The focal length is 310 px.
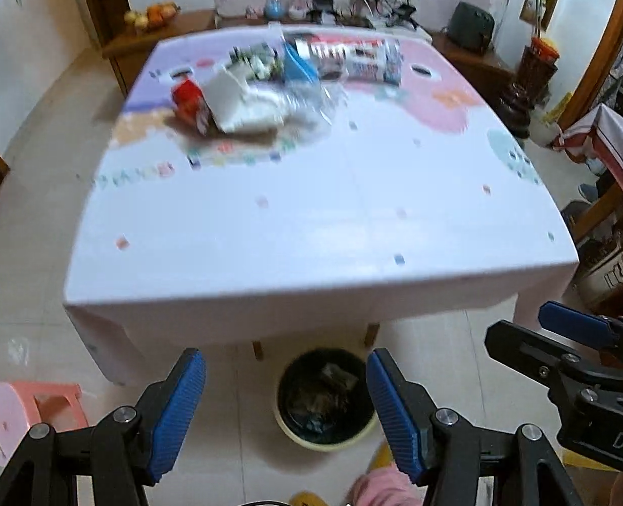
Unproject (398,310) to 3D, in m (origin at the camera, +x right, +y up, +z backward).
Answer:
(0.103, -0.066, -0.350)

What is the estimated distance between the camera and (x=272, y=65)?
44.5 centimetres

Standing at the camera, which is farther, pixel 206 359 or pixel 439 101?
pixel 206 359

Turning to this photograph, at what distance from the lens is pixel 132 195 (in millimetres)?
311

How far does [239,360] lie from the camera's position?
2.792 feet

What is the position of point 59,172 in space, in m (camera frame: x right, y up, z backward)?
(-1.291, 0.453, -1.186)

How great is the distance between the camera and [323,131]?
38.1 cm

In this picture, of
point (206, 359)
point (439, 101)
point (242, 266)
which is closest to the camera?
point (242, 266)

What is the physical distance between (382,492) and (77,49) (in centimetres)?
361.1

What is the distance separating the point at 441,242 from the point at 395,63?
0.333 metres

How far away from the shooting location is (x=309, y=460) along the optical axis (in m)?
0.723

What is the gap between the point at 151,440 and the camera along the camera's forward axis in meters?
0.060

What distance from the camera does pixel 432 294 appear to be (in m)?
0.320

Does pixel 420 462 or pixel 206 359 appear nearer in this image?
pixel 420 462

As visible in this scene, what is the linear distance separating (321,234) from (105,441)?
0.264 meters

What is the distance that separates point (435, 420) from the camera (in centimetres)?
7.3

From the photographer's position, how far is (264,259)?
0.284 meters

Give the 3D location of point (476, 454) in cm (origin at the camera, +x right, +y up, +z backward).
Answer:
(4.3, -4.8, -5.7)

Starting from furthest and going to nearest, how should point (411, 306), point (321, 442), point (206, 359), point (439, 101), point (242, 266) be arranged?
point (206, 359)
point (321, 442)
point (439, 101)
point (411, 306)
point (242, 266)

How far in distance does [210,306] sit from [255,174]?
153 mm

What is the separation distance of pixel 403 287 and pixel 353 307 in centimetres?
5.5

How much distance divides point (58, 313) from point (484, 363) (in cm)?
153.3

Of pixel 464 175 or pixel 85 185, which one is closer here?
pixel 464 175
